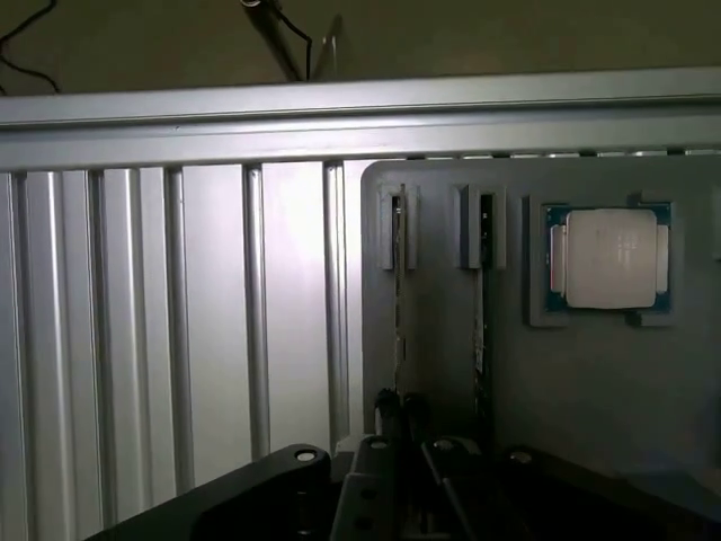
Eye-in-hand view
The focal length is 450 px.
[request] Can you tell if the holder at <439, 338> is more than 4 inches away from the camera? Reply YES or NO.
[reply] YES.
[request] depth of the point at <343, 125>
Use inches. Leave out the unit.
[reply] 8.4
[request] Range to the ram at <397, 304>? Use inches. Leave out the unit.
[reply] 7.8
